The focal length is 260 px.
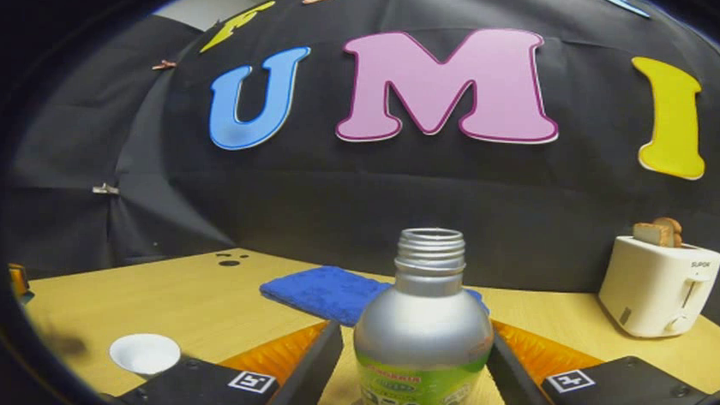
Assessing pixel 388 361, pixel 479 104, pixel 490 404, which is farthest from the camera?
pixel 479 104

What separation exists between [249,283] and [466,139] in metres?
0.450

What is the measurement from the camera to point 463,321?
8.3cm

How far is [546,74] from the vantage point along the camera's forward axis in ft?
0.957

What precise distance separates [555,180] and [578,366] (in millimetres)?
374

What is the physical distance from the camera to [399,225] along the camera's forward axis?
1.480ft

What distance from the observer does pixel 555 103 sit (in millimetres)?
298

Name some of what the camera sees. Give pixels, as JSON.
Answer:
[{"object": "water bottle", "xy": [423, 357]}]

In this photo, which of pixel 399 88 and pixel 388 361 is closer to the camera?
pixel 388 361

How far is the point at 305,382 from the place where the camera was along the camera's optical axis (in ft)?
0.245

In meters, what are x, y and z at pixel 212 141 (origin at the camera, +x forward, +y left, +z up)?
(0.583, 0.409, 0.203)

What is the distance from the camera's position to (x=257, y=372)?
0.077 meters

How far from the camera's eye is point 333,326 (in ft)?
0.425

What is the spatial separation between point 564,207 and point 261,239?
0.644 metres

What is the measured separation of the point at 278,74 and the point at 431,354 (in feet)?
2.006

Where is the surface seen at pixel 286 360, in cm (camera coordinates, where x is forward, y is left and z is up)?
(9.0, 3.7, -7.5)

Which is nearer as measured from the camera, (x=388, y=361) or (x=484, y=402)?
(x=388, y=361)

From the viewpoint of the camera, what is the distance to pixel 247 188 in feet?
1.885
